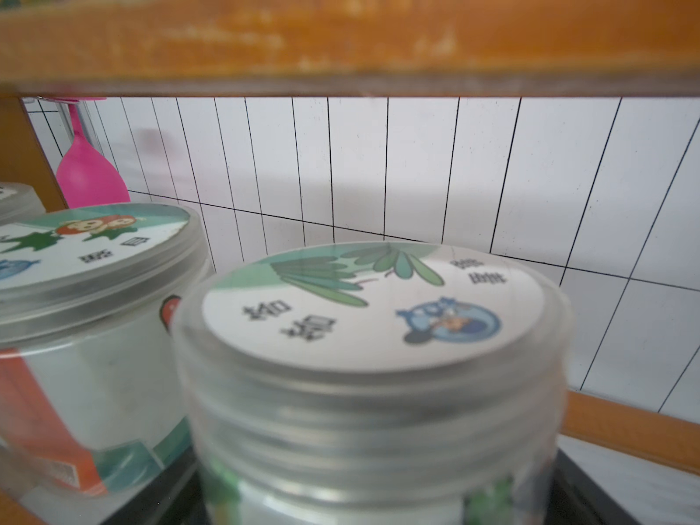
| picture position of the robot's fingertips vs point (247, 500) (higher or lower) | Higher. |
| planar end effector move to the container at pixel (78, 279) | Left by 0.09 m; up by 0.04 m. |
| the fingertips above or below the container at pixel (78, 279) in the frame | Below. |
